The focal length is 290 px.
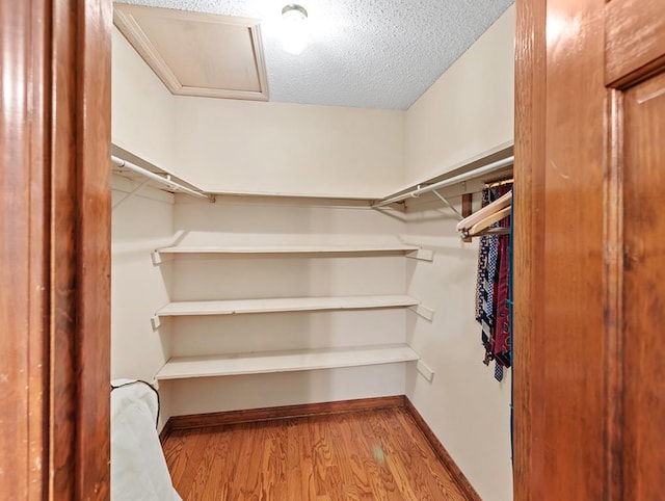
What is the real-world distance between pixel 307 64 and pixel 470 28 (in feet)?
2.92

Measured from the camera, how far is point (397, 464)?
180 centimetres

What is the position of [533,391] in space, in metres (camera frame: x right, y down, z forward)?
(0.32, 0.22, 0.46)

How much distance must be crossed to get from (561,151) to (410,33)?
1.42 m

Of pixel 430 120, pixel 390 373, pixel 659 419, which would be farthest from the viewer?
pixel 390 373

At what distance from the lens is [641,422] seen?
12.9 inches

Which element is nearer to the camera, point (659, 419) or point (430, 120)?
point (659, 419)

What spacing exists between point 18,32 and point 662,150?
0.71 m

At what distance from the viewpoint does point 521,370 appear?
504 millimetres

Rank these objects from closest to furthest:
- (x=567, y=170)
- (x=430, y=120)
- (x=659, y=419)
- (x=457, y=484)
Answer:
(x=659, y=419) < (x=567, y=170) < (x=457, y=484) < (x=430, y=120)

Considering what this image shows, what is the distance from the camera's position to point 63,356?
35 cm

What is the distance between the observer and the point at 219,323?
7.23ft

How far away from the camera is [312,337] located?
2322 mm

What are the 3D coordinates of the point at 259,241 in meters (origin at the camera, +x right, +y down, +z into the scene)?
(-0.56, -0.07, 2.25)

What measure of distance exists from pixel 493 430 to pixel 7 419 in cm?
172

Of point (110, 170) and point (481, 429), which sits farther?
point (481, 429)

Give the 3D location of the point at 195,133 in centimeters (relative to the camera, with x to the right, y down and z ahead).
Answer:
(-100, -85, 214)

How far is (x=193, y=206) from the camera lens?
216 centimetres

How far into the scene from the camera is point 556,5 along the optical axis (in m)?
0.44

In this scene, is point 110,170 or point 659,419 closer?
point 659,419

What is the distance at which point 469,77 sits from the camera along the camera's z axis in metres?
1.59

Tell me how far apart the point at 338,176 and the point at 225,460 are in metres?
2.11

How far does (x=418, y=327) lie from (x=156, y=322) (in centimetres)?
180
